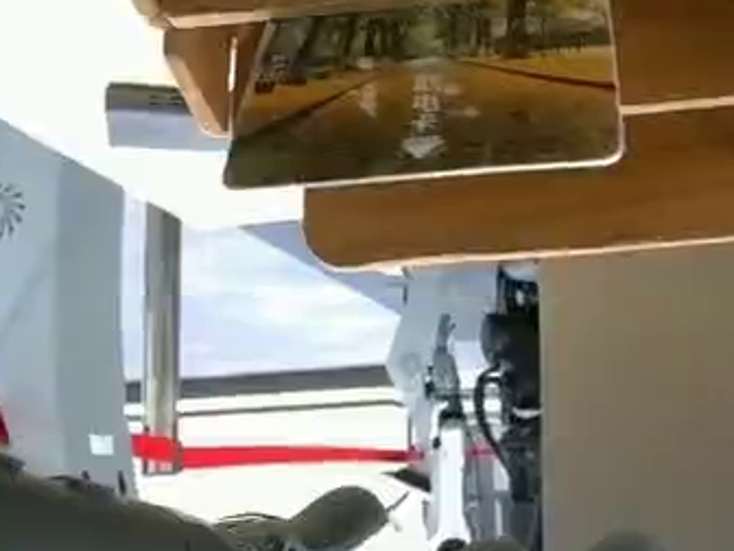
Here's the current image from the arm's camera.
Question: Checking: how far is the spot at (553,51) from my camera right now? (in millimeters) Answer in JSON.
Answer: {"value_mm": 139}

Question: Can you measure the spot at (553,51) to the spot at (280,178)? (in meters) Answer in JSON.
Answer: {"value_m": 0.045}

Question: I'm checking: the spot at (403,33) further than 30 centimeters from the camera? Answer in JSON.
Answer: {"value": false}

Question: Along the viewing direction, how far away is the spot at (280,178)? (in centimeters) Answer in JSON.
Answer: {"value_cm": 13.7}

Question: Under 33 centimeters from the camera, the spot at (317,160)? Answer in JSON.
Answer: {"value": true}

